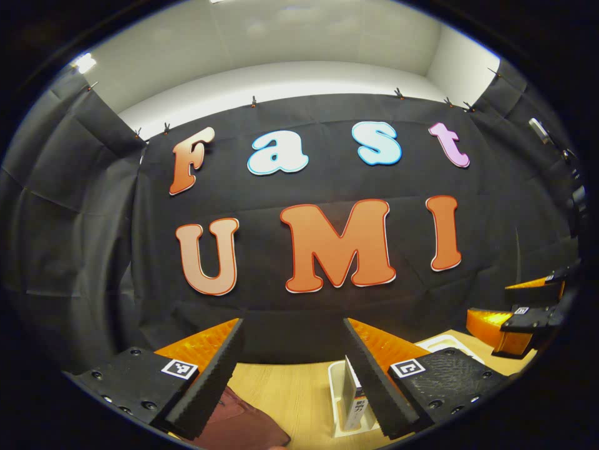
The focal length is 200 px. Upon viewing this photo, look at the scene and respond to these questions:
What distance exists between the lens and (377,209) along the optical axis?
59.3cm

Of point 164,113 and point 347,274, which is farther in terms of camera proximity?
point 164,113

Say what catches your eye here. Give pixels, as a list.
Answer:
- wooden table (290,387)

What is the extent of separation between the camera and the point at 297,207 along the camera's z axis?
0.598m

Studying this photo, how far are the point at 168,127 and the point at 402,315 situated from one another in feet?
4.522

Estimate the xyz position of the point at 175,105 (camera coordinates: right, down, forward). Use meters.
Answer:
(-0.644, -0.731, 0.708)

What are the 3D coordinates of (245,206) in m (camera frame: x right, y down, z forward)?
(-0.170, -0.067, 0.607)

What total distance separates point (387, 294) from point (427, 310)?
22.0 cm

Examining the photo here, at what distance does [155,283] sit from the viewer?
614mm

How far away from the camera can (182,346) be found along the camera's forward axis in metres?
0.081

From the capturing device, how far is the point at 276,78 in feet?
2.303

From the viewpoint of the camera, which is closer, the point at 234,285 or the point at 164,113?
the point at 234,285

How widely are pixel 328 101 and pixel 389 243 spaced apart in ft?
2.170

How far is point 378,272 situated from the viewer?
1.869 feet

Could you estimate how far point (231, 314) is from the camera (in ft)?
1.908

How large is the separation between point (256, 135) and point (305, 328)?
0.788 m

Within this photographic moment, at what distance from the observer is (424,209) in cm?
58.1
